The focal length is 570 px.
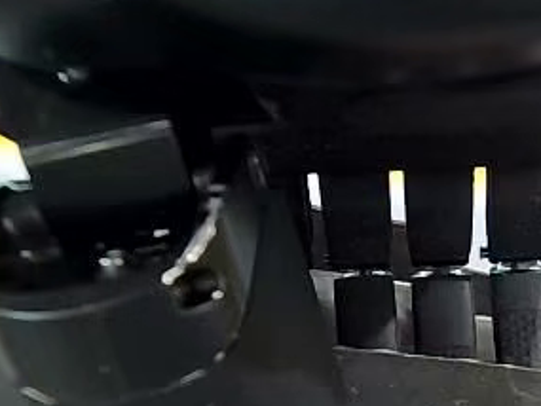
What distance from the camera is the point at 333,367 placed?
7.1 cm

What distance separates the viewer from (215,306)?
5.9cm

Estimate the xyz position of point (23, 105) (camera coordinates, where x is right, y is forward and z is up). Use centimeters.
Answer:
(-2.2, 6.3, 0.8)

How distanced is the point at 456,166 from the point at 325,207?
3.4 cm

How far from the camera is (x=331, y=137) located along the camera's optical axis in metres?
0.069

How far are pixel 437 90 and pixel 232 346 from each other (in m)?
0.034

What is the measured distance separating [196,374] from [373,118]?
0.110 feet

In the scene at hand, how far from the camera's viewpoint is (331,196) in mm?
104

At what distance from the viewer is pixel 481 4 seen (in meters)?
0.052

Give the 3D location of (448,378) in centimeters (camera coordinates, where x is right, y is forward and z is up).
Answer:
(2.8, 8.6, -2.8)

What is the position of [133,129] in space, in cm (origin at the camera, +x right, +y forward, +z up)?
(-1.2, 5.8, 0.6)

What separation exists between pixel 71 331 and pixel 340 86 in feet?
0.115

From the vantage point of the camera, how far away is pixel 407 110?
6.4 cm

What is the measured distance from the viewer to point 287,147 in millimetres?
70

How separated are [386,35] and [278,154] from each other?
2.1cm

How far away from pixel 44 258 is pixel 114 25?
0.92 inches

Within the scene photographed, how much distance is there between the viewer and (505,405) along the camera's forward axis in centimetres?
8.6

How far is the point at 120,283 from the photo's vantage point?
0.191ft
